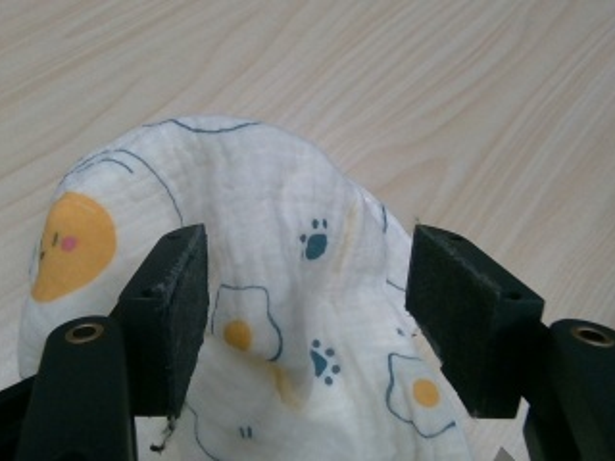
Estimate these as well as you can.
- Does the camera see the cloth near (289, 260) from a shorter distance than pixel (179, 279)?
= no
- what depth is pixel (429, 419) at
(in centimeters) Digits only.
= 14.0
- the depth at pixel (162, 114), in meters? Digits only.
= 0.202
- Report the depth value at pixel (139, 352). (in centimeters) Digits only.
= 6.7
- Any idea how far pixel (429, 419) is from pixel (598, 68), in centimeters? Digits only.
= 25.3
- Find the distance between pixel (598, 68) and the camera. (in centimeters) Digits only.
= 27.4
